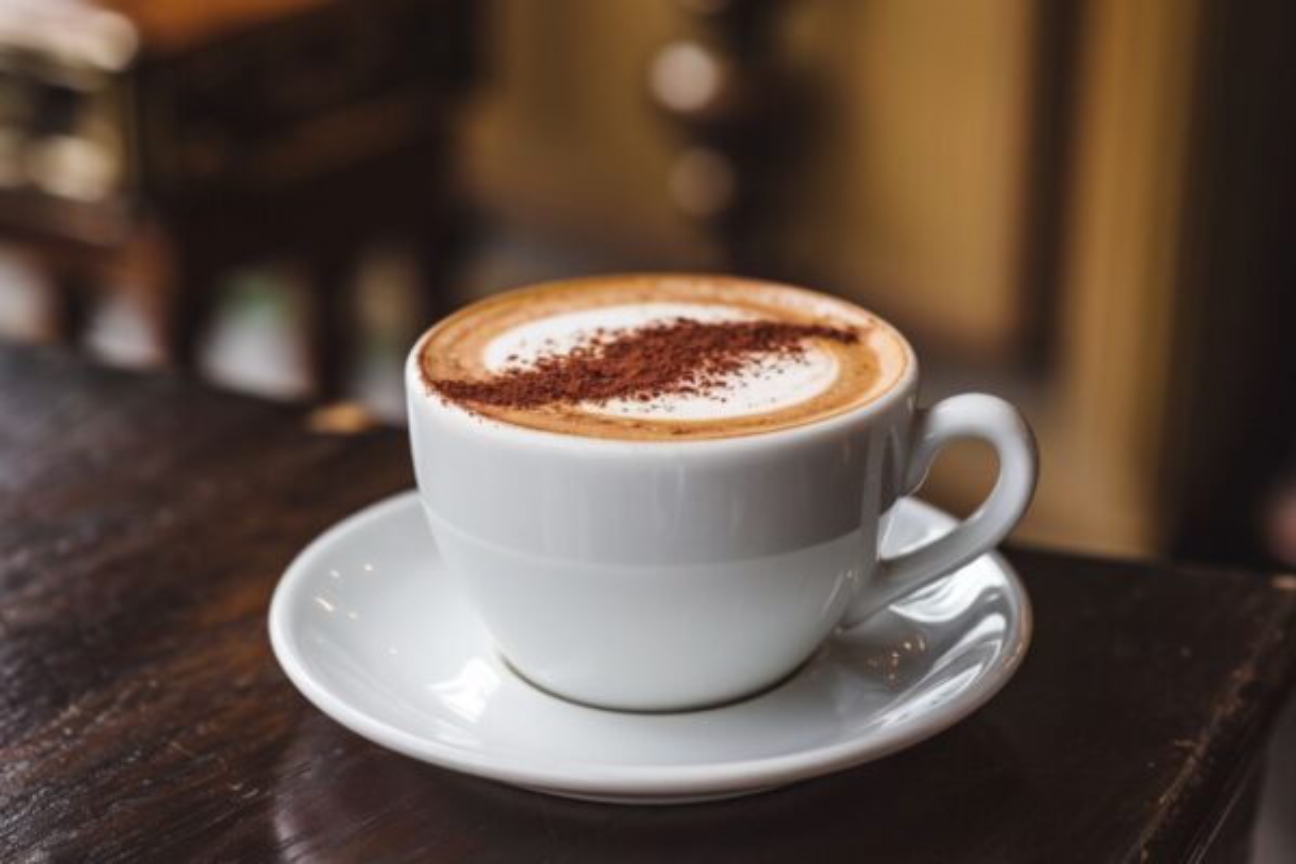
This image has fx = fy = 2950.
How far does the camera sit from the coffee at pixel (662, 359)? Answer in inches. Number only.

23.0

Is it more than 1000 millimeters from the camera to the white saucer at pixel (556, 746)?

no

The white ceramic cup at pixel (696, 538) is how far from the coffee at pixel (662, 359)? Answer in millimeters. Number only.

49

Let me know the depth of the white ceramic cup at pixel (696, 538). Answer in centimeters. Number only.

55.1

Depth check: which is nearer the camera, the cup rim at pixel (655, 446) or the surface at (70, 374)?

cup rim at pixel (655, 446)

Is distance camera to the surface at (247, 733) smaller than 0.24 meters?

no

